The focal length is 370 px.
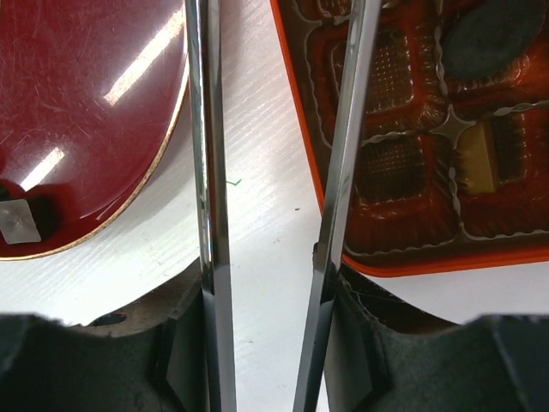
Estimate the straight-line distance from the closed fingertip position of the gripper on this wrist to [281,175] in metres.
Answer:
0.054

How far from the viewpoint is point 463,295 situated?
0.195m

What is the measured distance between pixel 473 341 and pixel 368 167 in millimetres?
148

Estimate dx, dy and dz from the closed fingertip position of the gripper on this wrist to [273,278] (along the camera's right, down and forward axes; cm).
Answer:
(0.1, 2.5, 6.7)

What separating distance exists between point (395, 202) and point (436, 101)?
4.9 cm

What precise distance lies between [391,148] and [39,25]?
0.187 m

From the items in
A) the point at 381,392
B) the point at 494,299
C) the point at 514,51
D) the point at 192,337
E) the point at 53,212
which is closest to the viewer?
the point at 381,392

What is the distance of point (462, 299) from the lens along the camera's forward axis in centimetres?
19.6

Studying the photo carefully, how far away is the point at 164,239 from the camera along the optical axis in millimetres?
222

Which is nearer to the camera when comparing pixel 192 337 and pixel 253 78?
pixel 192 337

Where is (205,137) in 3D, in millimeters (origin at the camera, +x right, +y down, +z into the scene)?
(-16, -16, 86)

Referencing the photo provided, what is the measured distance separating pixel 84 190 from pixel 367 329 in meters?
0.201

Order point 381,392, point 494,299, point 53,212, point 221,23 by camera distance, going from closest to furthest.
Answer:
point 381,392 → point 221,23 → point 494,299 → point 53,212

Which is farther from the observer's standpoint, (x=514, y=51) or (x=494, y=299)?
(x=494, y=299)

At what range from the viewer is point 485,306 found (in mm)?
195

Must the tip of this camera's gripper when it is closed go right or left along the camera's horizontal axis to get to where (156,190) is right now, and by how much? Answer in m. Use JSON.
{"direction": "left", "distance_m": 0.065}

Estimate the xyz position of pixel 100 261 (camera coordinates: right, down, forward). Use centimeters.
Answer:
(-11.2, 3.6, 23.8)

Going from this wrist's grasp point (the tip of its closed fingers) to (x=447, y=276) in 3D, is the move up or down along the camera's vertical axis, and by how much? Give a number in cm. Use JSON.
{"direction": "down", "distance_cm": 2.0}

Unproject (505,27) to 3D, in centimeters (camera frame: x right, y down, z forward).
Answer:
(9.1, -7.1, 14.5)

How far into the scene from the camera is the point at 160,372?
5.9 centimetres

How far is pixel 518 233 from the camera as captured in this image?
13.0 centimetres

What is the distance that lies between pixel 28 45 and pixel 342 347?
0.705ft

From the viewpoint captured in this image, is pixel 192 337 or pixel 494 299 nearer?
pixel 192 337

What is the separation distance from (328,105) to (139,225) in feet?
0.430

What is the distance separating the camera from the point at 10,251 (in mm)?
219

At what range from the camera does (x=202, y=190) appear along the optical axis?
0.091m

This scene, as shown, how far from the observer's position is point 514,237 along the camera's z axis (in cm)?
13.0
